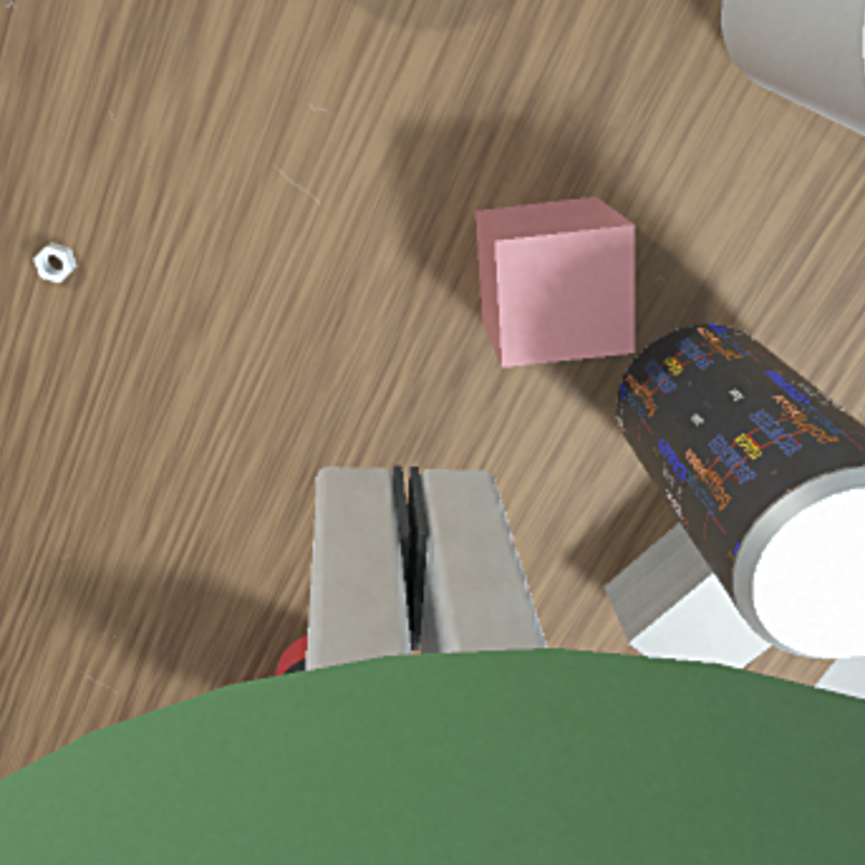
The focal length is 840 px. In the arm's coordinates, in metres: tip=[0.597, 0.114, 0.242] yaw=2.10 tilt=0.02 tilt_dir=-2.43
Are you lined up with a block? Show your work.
Block: at (556, 281)
Spot straight below the gripper: (367, 202)
Offset right in the picture ≈ 0.063 m
Offset up in the picture ≈ -0.016 m
Picture right, in the arm's axes = (cos(yaw), sin(yaw)) = (cos(2.10), sin(2.10)) = (-0.505, 0.863)
Picture up, in the arm's axes = (-sin(yaw), cos(yaw)) = (-0.863, -0.505)
Move = offset right · picture right + offset up · picture up = 0.063 · (-0.505, 0.863) + (-0.016) · (-0.863, -0.505) = (-0.018, 0.062) m
Goal = tip + move = (0.597, 0.114) + (-0.018, 0.062) = (0.579, 0.176) m
Distance to move = √((-0.018)² + 0.062²) = 0.065 m
Lined up (within 0.02 m)? 0.065 ≥ 0.02, so no
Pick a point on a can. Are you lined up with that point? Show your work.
Can: at (790, 495)
Spot straight below the gripper: (367, 202)
Offset right in the picture ≈ 0.117 m
Offset up in the picture ≈ -0.054 m
Picture right, in the arm's axes = (cos(yaw), sin(yaw)) = (cos(2.10), sin(2.10)) = (-0.505, 0.863)
Picture up, in the arm's axes = (-sin(yaw), cos(yaw)) = (-0.863, -0.505)
Move = offset right · picture right + offset up · picture up = 0.117 · (-0.505, 0.863) + (-0.054) · (-0.863, -0.505) = (-0.012, 0.128) m
Goal = tip + move = (0.597, 0.114) + (-0.012, 0.128) = (0.585, 0.242) m
Distance to move = √((-0.012)² + 0.128²) = 0.129 m
Lined up (within 0.02 m)? 0.129 ≥ 0.02, so no
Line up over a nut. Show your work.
Nut: at (46, 266)
Spot straight below the gripper: (367, 202)
Offset right in the picture ≈ -0.126 m
Offset up in the picture ≈ -0.029 m
Picture right, in the arm's axes = (cos(yaw), sin(yaw)) = (cos(2.10), sin(2.10)) = (-0.505, 0.863)
Picture up, in the arm's axes = (-sin(yaw), cos(yaw)) = (-0.863, -0.505)
Move = offset right · picture right + offset up · picture up = -0.126 · (-0.505, 0.863) + (-0.029) · (-0.863, -0.505) = (0.089, -0.094) m
Goal = tip + move = (0.597, 0.114) + (0.089, -0.094) = (0.686, 0.020) m
Distance to move = √(0.089² + (-0.094)²) = 0.129 m
Lined up before moving (within 0.02 m)? 0.129 ≥ 0.02, so no
